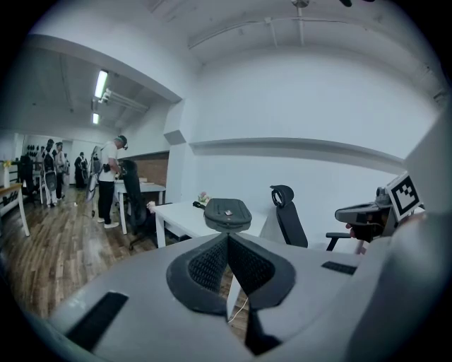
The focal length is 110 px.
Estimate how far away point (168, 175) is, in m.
1.51
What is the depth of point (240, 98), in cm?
105.5
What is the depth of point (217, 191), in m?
1.34
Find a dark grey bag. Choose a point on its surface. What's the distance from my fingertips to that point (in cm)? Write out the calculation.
Where the fingertips would meet: pixel (233, 229), depth ≈ 11.0 cm
Dark grey bag: pixel (224, 215), depth ≈ 71.9 cm
Ahead = object depth - fingertip depth = 71.9 - 11.0 = 60.9 cm
Right of the fingertips ≈ -2.0 cm
Down from the fingertips ≈ 18.7 cm
Distance = √(ahead² + right² + down²) = √(60.9² + (-2.0)² + 18.7²) = 63.7 cm
